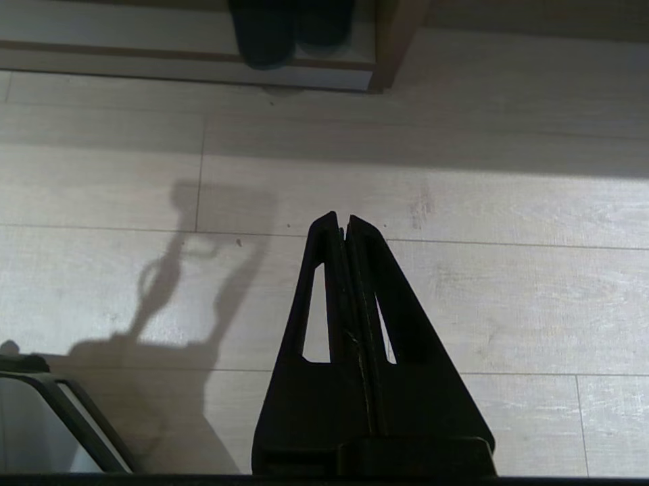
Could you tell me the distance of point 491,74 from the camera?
0.766 m

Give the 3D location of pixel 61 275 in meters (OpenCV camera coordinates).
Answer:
(-0.379, 0.046, 0.607)

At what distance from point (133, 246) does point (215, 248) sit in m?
0.120

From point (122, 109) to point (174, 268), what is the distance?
10.75 inches

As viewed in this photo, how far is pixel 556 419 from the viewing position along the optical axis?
0.646m

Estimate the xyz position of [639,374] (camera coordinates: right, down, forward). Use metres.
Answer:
(0.481, 0.202, 0.677)

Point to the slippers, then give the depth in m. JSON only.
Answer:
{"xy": [286, 30], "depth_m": 0.637}

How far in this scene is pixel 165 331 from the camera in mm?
608

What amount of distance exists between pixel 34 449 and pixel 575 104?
90.0 cm

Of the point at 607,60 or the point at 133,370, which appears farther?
the point at 607,60

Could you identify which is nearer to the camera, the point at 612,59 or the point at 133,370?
the point at 133,370

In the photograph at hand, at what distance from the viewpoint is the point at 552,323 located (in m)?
0.678

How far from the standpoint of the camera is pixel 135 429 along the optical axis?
1.879ft

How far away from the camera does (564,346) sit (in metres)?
0.672

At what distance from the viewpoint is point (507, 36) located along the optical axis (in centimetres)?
78.7

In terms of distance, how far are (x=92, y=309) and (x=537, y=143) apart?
751 mm

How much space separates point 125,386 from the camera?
0.583 meters
